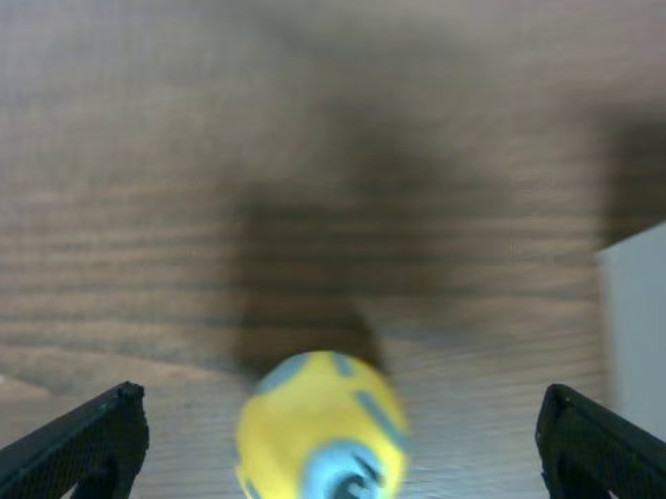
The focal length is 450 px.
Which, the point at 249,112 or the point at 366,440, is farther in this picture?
the point at 249,112

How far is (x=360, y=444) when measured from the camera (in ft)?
0.39

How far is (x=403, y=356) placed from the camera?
0.19m

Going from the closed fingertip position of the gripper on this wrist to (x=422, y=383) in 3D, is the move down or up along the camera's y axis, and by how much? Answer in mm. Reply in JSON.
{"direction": "down", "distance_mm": 22}

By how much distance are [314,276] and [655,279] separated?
0.13 meters

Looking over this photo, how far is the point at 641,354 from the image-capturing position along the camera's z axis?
0.17m

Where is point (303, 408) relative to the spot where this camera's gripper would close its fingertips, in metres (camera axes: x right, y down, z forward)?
(-0.008, 0.011, 0.031)

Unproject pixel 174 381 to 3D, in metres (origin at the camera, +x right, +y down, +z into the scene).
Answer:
(-0.069, 0.057, 0.194)

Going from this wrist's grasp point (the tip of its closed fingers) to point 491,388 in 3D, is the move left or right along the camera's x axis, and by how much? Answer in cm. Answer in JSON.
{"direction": "right", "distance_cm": 6.7}

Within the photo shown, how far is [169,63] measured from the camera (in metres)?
0.23

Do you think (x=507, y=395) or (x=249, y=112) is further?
(x=249, y=112)

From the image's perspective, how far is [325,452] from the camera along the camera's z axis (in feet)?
0.39

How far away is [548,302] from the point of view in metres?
0.19

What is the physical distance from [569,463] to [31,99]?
0.28 meters

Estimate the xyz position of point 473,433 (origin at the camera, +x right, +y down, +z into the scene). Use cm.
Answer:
(5.8, 7.5, 18.2)

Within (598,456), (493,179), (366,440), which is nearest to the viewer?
(598,456)

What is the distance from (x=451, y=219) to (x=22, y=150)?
215mm

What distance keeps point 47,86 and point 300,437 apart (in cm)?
22.6

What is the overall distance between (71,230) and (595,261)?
0.24 meters

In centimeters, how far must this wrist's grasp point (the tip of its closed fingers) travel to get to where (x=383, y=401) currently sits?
4.1

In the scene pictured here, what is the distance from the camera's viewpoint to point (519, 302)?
0.636 feet

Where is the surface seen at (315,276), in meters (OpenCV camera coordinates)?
(-0.008, 0.012, 0.202)

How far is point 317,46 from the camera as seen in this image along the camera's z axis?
231mm

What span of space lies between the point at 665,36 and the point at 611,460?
24.1cm

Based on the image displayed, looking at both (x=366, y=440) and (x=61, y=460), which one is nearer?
(x=61, y=460)

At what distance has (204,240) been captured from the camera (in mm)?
209

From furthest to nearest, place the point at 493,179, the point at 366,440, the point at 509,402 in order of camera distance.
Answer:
the point at 493,179 > the point at 509,402 > the point at 366,440
